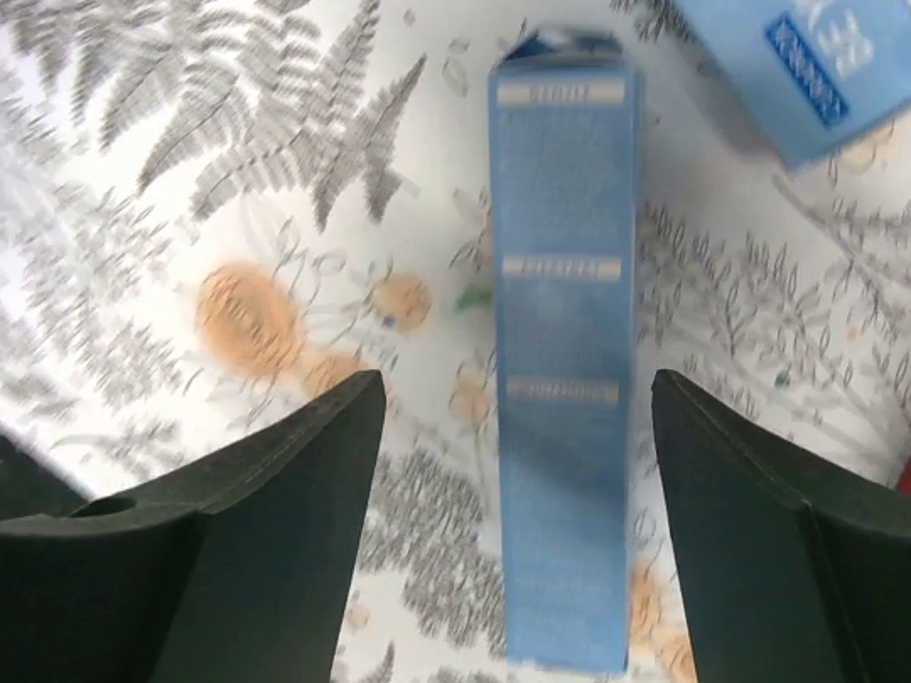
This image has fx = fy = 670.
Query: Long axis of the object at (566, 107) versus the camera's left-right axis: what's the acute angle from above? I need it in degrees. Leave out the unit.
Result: 86
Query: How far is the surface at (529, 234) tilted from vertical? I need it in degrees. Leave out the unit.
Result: 89
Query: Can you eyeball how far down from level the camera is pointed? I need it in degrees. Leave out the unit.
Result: 62
